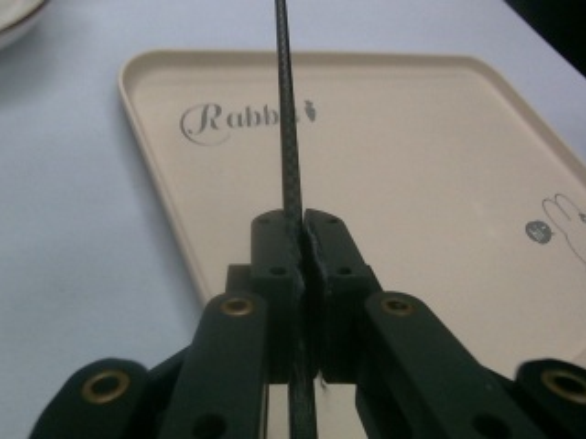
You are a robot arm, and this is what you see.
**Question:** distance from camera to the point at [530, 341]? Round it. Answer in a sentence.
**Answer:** From the viewpoint of this photo, the point at [530, 341] is 25 cm away.

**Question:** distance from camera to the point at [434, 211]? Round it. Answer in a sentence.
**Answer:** From the viewpoint of this photo, the point at [434, 211] is 27 cm away.

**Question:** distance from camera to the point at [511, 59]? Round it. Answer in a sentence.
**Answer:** From the viewpoint of this photo, the point at [511, 59] is 49 cm away.

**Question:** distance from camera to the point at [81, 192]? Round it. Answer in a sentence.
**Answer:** From the viewpoint of this photo, the point at [81, 192] is 18 cm away.

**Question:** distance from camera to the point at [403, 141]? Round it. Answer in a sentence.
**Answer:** From the viewpoint of this photo, the point at [403, 141] is 30 cm away.

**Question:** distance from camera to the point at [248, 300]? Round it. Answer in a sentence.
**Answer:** From the viewpoint of this photo, the point at [248, 300] is 7 cm away.

